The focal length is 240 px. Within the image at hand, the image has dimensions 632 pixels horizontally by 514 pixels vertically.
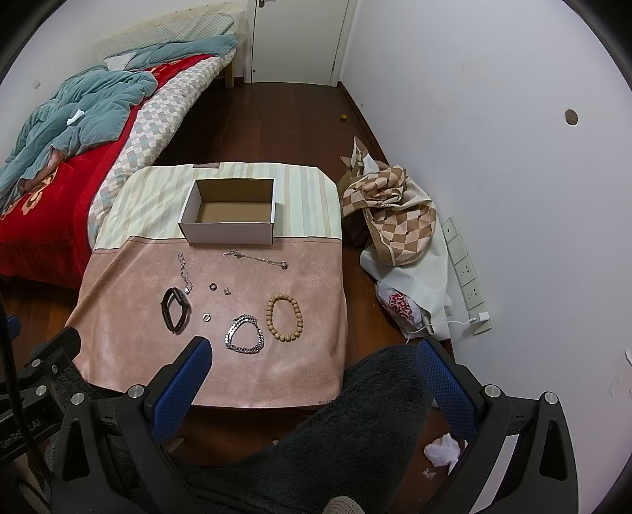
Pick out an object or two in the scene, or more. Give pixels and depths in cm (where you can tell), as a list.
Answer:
- power strip [468, 277]: 73.5 cm
- wooden bead bracelet [284, 317]
- open white cardboard box [227, 232]: 43.3 cm
- dark fleece sleeve [335, 415]: 30.5 cm
- black band [175, 308]
- small cloth-covered table [130, 348]: 33.4 cm

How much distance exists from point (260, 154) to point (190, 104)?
1.720ft

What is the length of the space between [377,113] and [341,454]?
170.5 centimetres

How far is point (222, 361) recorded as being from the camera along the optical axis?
1.188 ft

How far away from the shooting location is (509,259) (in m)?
0.551

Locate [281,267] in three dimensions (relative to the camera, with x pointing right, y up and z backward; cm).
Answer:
(-6.2, 0.3, -46.1)

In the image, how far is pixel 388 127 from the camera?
4.013ft

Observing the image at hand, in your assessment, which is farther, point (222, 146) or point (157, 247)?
point (222, 146)

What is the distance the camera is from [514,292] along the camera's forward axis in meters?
0.531

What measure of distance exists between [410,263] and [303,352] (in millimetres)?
613

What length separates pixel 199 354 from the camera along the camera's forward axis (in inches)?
3.64

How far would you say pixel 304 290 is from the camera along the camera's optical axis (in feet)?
1.464

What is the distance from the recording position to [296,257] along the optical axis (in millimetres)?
475

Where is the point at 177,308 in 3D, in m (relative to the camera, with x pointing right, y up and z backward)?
(-0.249, -0.072, -0.389)

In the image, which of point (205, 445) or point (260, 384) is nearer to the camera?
point (260, 384)

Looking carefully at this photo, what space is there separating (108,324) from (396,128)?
4.815ft

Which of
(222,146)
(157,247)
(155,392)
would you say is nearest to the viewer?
(155,392)

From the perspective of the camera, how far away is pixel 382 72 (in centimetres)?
114.7
